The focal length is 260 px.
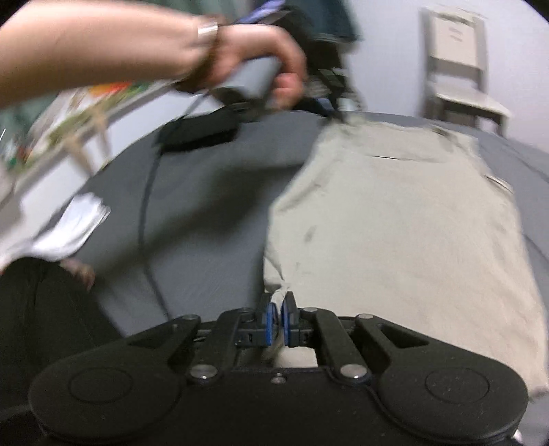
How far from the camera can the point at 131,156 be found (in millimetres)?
629

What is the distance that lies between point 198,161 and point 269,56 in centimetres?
36.2

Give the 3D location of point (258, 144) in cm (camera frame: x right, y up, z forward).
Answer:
(-4.4, 20.2, 51.7)

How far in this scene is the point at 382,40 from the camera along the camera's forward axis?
3.577ft

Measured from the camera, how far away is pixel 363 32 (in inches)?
43.10

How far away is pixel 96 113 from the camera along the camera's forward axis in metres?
0.546

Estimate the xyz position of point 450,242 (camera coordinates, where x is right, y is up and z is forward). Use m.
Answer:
(0.208, -0.003, 0.259)

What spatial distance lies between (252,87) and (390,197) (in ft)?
0.781

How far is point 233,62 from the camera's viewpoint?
0.161 metres

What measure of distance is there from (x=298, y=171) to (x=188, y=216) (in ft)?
0.636

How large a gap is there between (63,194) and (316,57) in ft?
2.315

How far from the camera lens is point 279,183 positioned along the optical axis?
399 mm

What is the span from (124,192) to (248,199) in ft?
1.030

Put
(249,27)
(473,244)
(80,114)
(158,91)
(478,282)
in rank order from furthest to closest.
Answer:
(158,91)
(80,114)
(473,244)
(478,282)
(249,27)

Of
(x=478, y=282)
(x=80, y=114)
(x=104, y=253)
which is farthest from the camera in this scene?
(x=80, y=114)

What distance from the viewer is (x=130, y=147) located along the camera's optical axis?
0.697 meters

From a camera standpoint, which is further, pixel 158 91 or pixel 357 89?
pixel 357 89

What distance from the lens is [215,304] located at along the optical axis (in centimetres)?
26.1

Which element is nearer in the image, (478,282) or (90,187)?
(478,282)

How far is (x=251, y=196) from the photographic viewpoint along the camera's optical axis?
38.6cm

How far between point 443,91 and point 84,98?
1.651 metres

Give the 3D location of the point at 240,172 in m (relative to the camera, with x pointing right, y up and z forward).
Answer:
(-0.070, 0.119, 0.442)

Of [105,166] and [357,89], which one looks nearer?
[105,166]
